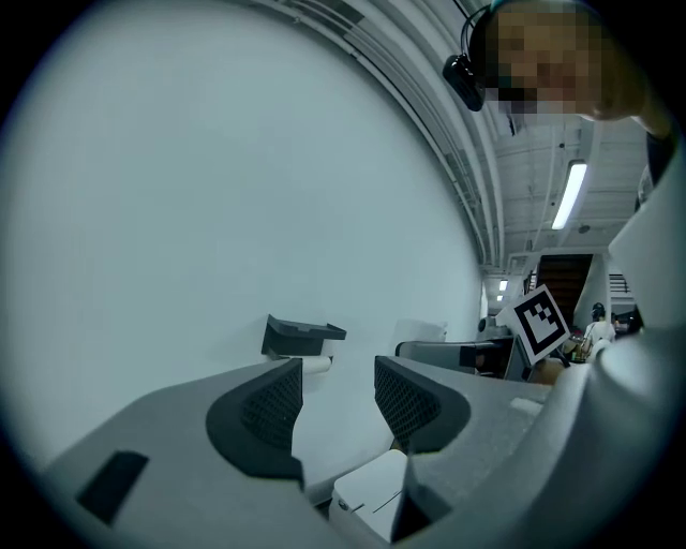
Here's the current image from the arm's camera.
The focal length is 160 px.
Q: Which one is more distant from the lens: pixel <221, 172> or pixel <467, 188>?
A: Pixel <467, 188>.
Q: Find how much deeper pixel <204, 183> is than pixel <476, 350> in this image. A rough figure will do.
A: Approximately 14 centimetres.
Q: Any idea how far pixel <221, 172> is from pixel <437, 192>? A rough figure will do.
A: Approximately 150 centimetres.
